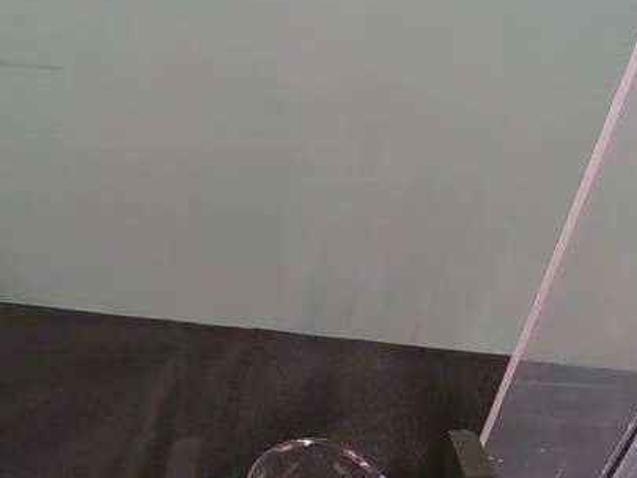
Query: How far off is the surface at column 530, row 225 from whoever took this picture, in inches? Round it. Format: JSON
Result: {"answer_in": 27}
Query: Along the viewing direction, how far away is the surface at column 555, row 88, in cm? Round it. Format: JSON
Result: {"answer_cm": 58}
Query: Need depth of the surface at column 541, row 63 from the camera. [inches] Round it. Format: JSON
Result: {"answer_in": 22}
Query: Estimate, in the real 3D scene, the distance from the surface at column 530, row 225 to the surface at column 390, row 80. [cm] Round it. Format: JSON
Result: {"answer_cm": 23}
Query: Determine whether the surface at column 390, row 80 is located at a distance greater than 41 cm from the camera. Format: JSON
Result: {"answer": true}
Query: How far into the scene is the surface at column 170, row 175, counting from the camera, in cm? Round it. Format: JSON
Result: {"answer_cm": 66}
